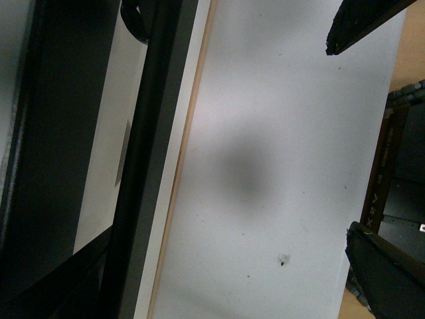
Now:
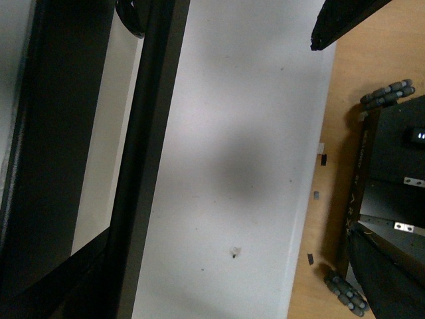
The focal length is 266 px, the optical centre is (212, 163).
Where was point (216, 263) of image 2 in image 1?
[262, 270]
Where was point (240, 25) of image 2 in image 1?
[294, 21]
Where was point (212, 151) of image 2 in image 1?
[262, 154]
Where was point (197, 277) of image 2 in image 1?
[242, 284]
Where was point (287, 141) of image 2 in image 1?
[343, 146]
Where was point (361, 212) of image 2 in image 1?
[385, 212]
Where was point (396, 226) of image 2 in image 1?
[422, 228]
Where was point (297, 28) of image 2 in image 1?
hidden
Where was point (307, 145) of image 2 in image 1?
[364, 150]
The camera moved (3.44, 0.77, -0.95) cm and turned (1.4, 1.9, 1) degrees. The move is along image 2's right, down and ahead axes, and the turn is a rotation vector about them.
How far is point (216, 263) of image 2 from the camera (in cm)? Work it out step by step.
In image 1: (262, 270)
Lens distortion: small
Corrected for the turn = (262, 270) rotated by (-1.4, -1.9, -1) degrees = (255, 276)
Shift in x = 255 - 216 = 39 px
Pixels from centre = 255 - 212 = 43 px
Depth = (focal length * move right - pixels from centre * move ahead) / shift = (266 * 3.44 - 43 * (-0.95)) / 39 = (915.04 - (-40.85)) / 39 = 955.89 / 39 = 24.5 cm
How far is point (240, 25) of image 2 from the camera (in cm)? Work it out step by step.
In image 1: (294, 21)
Lens distortion: small
Corrected for the turn = (294, 21) rotated by (-1.4, -1.9, -1) degrees = (281, 29)
Shift in x = 281 - 240 = 41 px
Pixels from centre = 281 - 212 = 69 px
Depth = (focal length * move right - pixels from centre * move ahead) / shift = (266 * 3.44 - 69 * (-0.95)) / 41 = (915.04 - (-65.55)) / 41 = 980.59 / 41 = 23.9 cm
